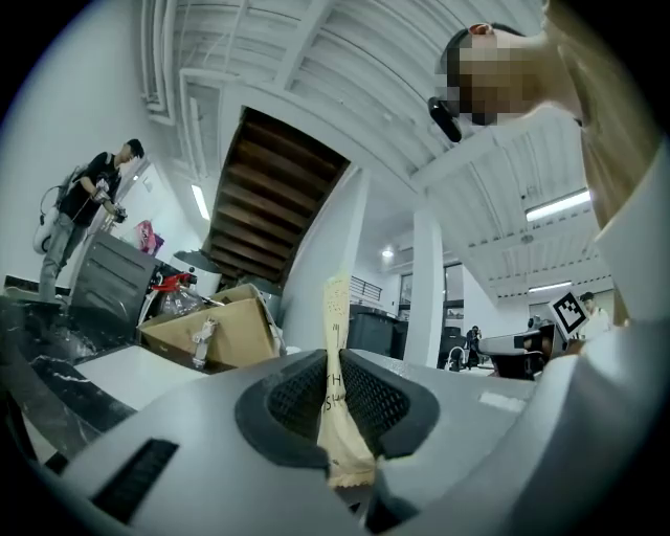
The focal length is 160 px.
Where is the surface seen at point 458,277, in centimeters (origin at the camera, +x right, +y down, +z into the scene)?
(538.6, 36.7, 592.7)

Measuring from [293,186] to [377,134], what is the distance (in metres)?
1.152

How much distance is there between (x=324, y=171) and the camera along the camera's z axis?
5.573ft

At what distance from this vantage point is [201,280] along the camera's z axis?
3.947 ft

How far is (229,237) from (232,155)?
1201 mm

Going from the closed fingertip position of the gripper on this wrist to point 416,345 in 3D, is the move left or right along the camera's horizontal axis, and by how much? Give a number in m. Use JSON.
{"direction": "right", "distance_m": 0.725}

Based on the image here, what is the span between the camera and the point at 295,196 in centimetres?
185.3

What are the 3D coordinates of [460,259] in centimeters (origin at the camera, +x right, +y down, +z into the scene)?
(241.9, -20.4, 260.0)

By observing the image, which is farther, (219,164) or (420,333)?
(219,164)

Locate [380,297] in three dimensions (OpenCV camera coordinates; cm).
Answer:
(184.9, 115.4, 625.4)

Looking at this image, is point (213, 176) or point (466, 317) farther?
point (466, 317)

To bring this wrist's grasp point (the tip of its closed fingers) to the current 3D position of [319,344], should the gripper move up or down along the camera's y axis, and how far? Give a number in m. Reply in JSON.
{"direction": "down", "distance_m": 0.448}

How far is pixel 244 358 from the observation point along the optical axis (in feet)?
1.763

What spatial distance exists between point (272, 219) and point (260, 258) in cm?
69.1

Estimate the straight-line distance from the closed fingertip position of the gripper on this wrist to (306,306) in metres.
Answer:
1.441

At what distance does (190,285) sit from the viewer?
40.73 inches

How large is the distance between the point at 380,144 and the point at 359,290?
4.997 metres

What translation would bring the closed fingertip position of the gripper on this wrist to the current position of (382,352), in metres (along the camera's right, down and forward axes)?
(0.403, 0.664, 1.139)

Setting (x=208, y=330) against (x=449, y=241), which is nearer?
(x=208, y=330)

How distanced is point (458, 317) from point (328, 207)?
6783 mm

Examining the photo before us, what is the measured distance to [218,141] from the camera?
1.401 m

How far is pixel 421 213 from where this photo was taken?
1806mm

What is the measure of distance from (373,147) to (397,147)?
0.326 metres

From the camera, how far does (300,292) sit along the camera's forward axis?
71.51 inches

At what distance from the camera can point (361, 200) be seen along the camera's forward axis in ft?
4.596

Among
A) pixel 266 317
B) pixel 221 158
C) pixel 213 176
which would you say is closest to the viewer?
pixel 266 317

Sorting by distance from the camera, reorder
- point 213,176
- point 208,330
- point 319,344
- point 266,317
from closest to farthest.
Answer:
point 208,330
point 266,317
point 319,344
point 213,176
